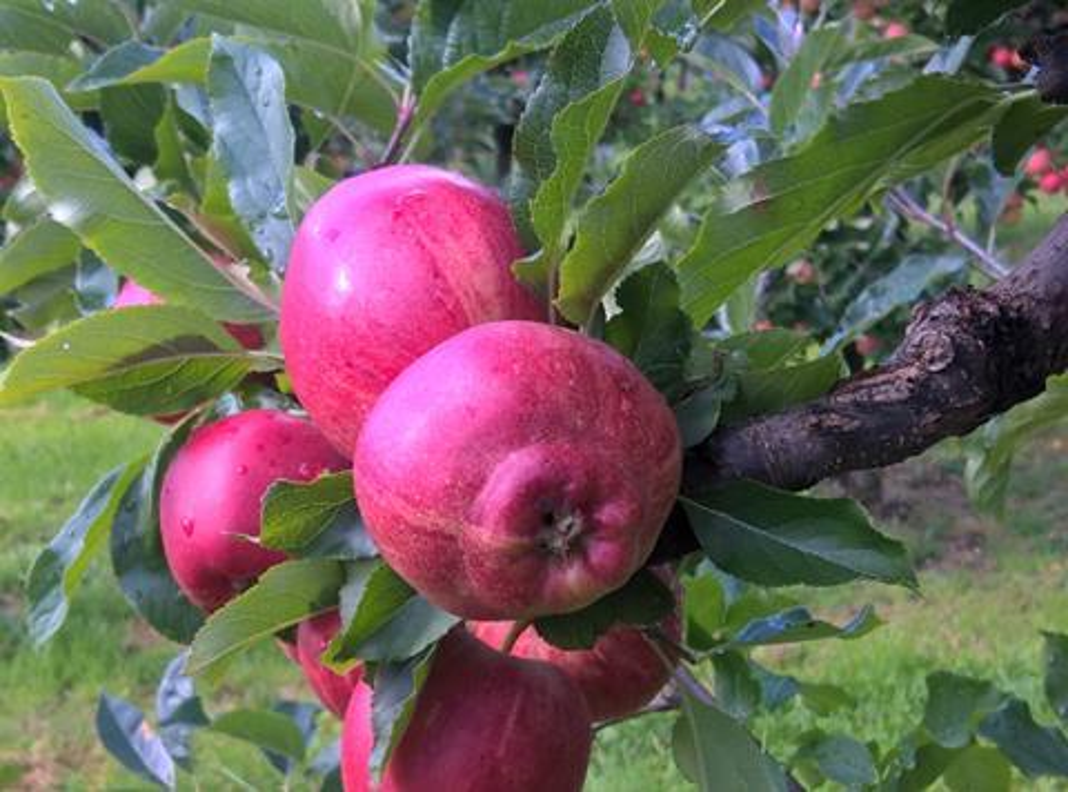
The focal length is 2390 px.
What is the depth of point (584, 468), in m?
0.484
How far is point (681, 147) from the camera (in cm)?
51.9
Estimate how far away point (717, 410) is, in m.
0.530
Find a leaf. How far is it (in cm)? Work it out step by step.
Pixel: (828, 181)
Edges: (679, 281), (984, 85)
Span in pixels = √((984 − 679)² + (281 − 85)²) = 363 px
Actual span ≈ 8.5 cm
Distance from the camera = focal length × actual span / span in pixels = 2390 × 8.5 / 363 = 56.0 cm
